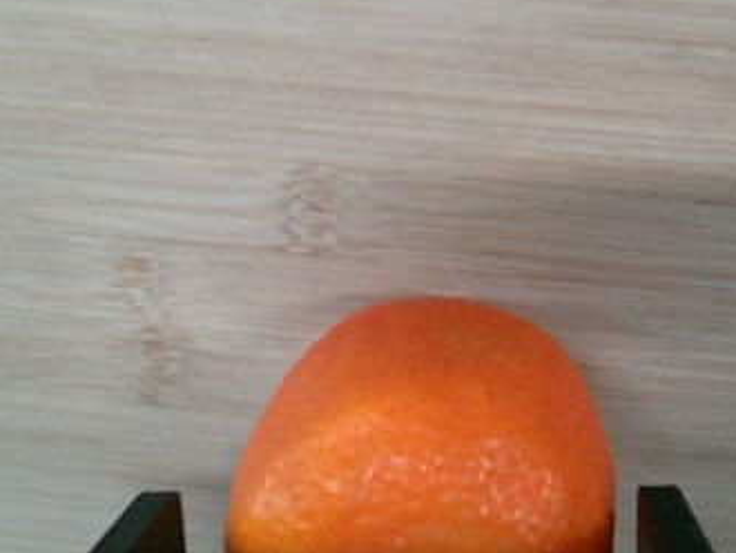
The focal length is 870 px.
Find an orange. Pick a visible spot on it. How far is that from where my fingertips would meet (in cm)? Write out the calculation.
Where the fingertips would meet: pixel (414, 552), depth ≈ 16.4 cm
Orange: pixel (420, 505), depth ≈ 12.5 cm
Ahead = object depth - fingertip depth = 12.5 - 16.4 = -3.9 cm
Right of the fingertips ≈ 0.3 cm
Down from the fingertips ≈ -2.2 cm
Total distance = sqrt(ahead^2 + right^2 + down^2) = sqrt((-3.9)^2 + 0.3^2 + (-2.2)^2) = 4.5 cm
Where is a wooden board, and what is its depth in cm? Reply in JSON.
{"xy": [462, 41], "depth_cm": 15.8}
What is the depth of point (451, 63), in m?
0.160
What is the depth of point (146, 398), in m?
0.184
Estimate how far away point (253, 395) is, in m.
0.182
